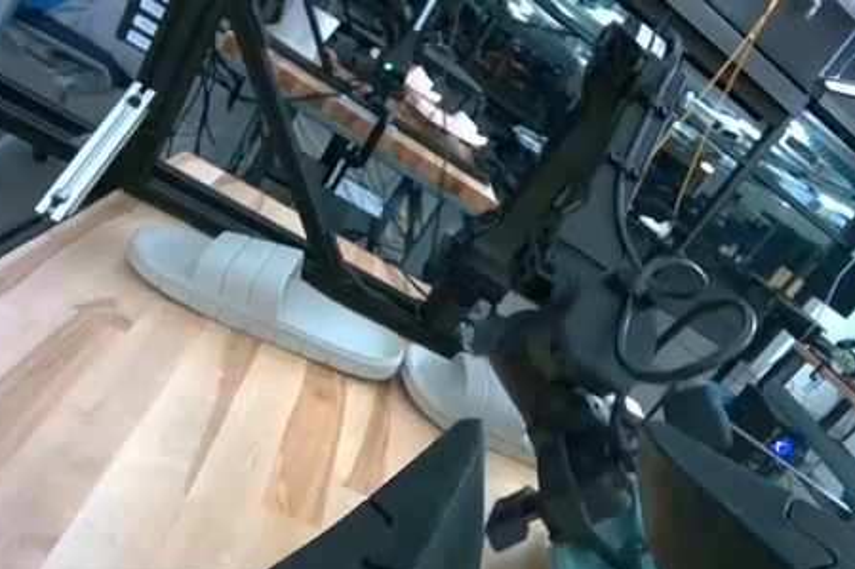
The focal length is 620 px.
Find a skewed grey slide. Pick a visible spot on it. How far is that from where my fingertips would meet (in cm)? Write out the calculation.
Where the fingertips would meet: at (576, 443), depth ≈ 10.9 cm
Skewed grey slide: at (229, 276), depth ≈ 52.8 cm
Forward = object depth - fingertip depth = 52.8 - 10.9 = 41.9 cm
Right of the fingertips ≈ -25.5 cm
Down from the fingertips ≈ -7.0 cm
Distance = √(forward² + right² + down²) = √(41.9² + (-25.5)² + (-7.0)²) = 49.5 cm
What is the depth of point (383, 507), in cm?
7.4
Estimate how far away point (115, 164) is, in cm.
59.4
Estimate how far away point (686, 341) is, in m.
0.384
